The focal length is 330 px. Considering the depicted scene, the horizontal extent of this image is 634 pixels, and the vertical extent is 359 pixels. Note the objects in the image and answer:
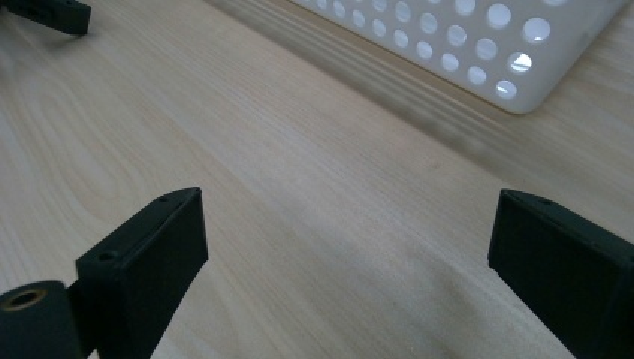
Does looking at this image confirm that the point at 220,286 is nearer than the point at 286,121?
Yes

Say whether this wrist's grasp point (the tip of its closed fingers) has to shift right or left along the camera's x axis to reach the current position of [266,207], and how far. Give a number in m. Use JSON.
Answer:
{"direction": "left", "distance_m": 0.031}

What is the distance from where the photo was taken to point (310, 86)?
17.7cm

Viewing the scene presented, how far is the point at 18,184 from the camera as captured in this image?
0.561 ft

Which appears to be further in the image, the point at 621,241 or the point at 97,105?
the point at 97,105

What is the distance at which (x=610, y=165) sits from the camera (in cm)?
13.6

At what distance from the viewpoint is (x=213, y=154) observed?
16.4 cm

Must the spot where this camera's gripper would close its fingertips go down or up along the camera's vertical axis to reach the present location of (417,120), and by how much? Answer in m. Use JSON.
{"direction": "up", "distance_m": 0.035}

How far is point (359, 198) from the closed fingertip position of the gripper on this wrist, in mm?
32

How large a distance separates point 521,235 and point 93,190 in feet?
0.601

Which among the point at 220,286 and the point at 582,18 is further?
the point at 220,286

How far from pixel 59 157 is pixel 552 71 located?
0.239m

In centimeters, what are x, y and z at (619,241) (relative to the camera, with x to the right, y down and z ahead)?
(6.1, 1.2, 6.5)

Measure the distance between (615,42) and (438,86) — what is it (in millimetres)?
92

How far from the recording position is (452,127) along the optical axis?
154 millimetres

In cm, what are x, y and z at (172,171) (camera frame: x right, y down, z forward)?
(-7.2, -0.4, 16.2)

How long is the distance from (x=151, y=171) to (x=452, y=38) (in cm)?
15.5

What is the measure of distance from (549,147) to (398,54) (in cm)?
8.5

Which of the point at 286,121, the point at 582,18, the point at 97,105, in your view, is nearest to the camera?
the point at 582,18

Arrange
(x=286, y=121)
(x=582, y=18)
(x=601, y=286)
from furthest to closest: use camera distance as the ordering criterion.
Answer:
(x=286, y=121) > (x=582, y=18) > (x=601, y=286)

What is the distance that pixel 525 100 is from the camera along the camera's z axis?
0.455 feet

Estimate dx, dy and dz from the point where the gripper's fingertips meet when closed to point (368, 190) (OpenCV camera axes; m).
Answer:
(0.014, -0.002, 0.031)

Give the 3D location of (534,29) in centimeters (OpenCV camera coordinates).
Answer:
(7.7, -5.3, 11.3)

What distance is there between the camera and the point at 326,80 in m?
0.178

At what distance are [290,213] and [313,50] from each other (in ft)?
0.336

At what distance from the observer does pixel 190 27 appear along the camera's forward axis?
21.8cm

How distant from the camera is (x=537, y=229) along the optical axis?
7.6 cm
